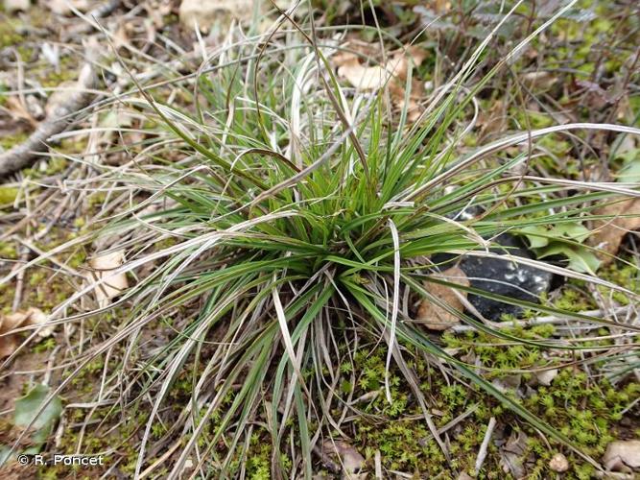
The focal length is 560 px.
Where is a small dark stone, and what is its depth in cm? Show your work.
Position in the image: (503, 278)
Edges: (432, 259), (550, 285)
Size in pixels = √((550 − 432)² + (285 − 259)²) = 121 px
Actual size ≈ 5.0 cm
Depth = focal length × actual size / size in pixels = 560 × 5.0 / 121 = 23.1 cm
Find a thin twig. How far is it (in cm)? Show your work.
Position in the image: (485, 444)
Edges: (476, 472), (493, 417)
Size in pixels = √((493 − 476)² + (472 − 417)²) = 58 px
Actual size ≈ 2.1 cm
Depth = focal length × actual size / size in pixels = 560 × 2.1 / 58 = 20.3 cm
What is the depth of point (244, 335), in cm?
21.7
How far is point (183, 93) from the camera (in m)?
0.312
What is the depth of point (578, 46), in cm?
29.3
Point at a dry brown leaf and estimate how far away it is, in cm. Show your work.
Position in the image: (377, 71)
Edges: (338, 74), (426, 57)
Size in pixels = √((426 − 338)² + (74 − 57)²) = 90 px
Actual size ≈ 4.9 cm
Depth = focal length × actual size / size in pixels = 560 × 4.9 / 90 = 30.5 cm
